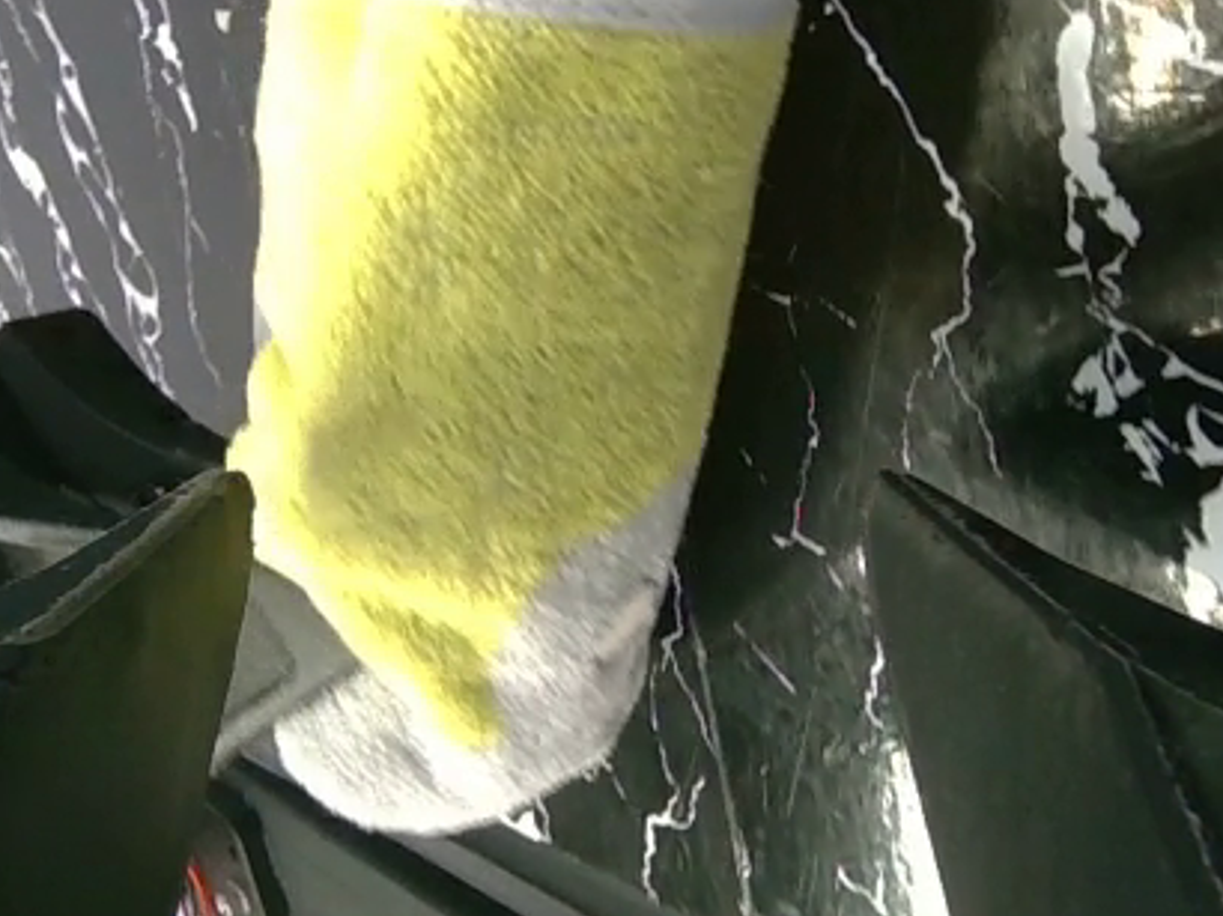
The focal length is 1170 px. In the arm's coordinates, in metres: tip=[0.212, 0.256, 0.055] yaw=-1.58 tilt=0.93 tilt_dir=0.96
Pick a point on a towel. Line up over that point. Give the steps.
Towel: pixel (529, 28)
Going straight down, the gripper lands at: (581, 493)
Offset right in the picture ≈ -0.003 m
Offset up in the picture ≈ 0.059 m
Picture right, in the arm's axes = (cos(yaw), sin(yaw)) = (cos(-1.58), sin(-1.58)) = (-0.009, -1.000)
Picture up, in the arm's axes = (-sin(yaw), cos(yaw)) = (1.000, -0.009)
Move = offset right × picture right + offset up × picture up = -0.003 × (-0.009, -1.000) + 0.059 × (1.000, -0.009) = (0.059, 0.002) m
New position = tip + move = (0.212, 0.256) + (0.059, 0.002) = (0.271, 0.258) m
Distance to move = √(0.059² + 0.002²) = 0.059 m
Lined up to begin with (within 0.02 m)? 0.059 ≥ 0.02, so no
